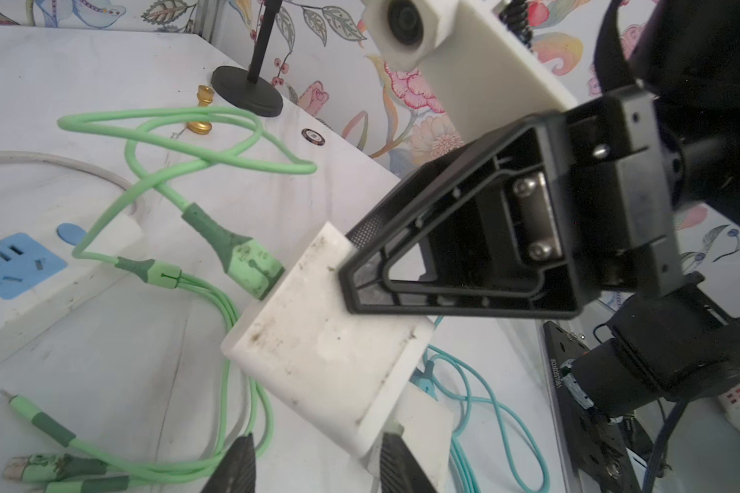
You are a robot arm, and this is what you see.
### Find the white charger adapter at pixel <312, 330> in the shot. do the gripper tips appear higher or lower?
lower

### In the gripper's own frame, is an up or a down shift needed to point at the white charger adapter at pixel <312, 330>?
up

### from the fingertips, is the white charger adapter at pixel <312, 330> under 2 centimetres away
no

